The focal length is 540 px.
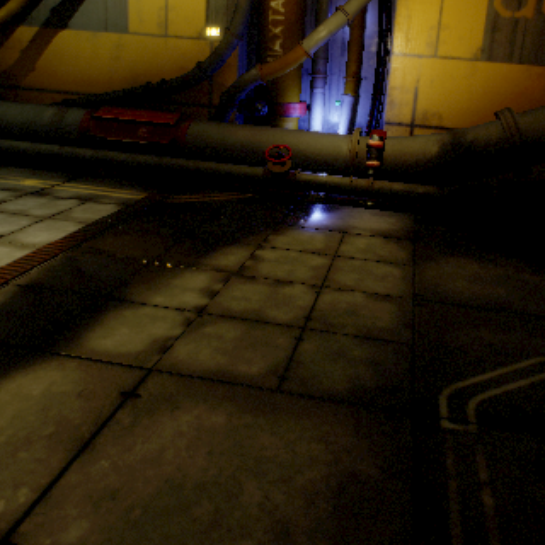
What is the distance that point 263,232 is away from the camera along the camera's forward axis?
5750 mm

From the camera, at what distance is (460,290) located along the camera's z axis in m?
4.57

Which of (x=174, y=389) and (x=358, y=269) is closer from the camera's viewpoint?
(x=174, y=389)

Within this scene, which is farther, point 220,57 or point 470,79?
point 220,57

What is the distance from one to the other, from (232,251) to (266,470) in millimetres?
2809

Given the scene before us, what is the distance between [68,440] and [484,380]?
229 cm

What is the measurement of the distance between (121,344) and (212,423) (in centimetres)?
97

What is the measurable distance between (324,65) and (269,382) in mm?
6283

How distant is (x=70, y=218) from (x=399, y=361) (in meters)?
3.90

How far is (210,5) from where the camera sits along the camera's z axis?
26.9 feet

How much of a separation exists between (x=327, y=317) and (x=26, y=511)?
7.20 feet

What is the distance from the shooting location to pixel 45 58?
9.21 metres

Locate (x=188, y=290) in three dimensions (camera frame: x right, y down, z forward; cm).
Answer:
(-63, 11, 436)

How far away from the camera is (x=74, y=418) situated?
2936 mm

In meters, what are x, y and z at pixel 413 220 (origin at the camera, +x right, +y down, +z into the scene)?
(1.71, -0.64, 6.44)

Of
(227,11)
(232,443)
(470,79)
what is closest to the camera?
(232,443)

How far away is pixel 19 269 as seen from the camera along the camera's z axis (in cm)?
455

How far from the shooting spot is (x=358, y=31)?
780cm

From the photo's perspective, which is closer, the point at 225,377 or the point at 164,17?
the point at 225,377

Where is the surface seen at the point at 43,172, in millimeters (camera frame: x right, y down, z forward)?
(-3109, -1411, 7685)

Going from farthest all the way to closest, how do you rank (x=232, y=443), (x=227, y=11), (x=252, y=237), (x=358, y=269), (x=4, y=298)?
(x=227, y=11), (x=252, y=237), (x=358, y=269), (x=4, y=298), (x=232, y=443)

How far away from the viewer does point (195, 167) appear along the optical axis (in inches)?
293

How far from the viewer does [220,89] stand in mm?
8642
